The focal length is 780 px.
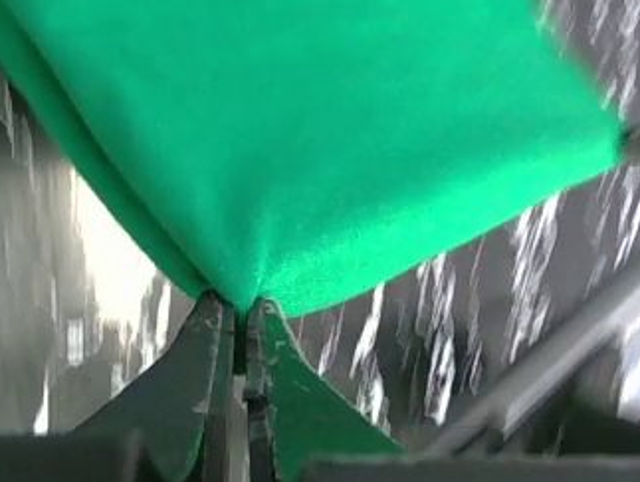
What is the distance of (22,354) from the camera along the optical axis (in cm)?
24.8

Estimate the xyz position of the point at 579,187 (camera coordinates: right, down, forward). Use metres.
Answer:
(0.179, -0.038, 0.550)

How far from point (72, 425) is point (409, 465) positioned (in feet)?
0.84

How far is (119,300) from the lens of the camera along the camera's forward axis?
0.27 metres

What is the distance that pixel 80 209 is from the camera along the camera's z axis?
0.837ft

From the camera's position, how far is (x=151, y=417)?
85mm

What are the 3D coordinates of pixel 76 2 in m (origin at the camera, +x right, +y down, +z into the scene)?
(-0.067, -0.066, 0.206)

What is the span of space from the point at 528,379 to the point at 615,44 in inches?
9.51

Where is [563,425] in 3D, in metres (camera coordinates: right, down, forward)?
(0.169, 0.129, 0.561)

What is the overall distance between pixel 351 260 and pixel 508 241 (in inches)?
12.44

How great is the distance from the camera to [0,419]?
0.25 metres

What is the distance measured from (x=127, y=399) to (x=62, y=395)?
18.8cm

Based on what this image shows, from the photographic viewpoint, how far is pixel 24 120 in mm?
233

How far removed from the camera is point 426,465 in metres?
0.04

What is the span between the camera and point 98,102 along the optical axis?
177 mm

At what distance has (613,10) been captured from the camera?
1.781 ft

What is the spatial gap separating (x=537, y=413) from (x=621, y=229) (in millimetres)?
171
